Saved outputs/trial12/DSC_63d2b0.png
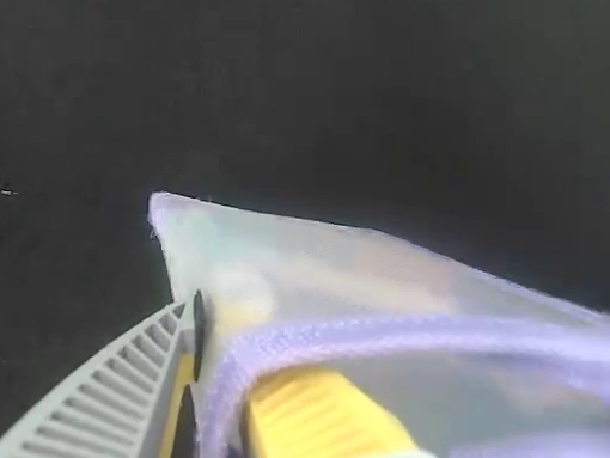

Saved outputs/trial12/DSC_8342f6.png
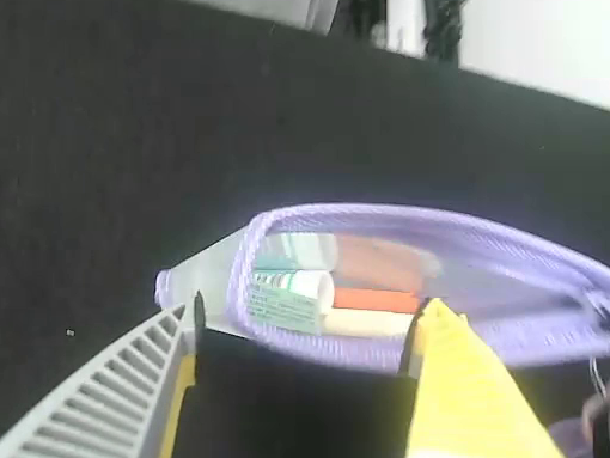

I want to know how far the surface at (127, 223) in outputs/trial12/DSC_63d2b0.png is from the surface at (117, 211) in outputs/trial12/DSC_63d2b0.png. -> 0.8 cm
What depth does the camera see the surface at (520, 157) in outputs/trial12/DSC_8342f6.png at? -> 43.6 cm
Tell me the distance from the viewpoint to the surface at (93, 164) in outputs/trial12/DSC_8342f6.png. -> 32.7 cm
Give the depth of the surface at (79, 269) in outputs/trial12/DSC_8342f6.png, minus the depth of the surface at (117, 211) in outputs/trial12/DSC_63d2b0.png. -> 4.0 cm
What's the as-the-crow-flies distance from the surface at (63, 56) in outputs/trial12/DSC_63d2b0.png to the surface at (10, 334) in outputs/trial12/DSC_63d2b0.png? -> 13.8 cm
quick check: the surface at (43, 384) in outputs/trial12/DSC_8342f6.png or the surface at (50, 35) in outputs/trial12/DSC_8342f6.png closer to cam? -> the surface at (43, 384) in outputs/trial12/DSC_8342f6.png
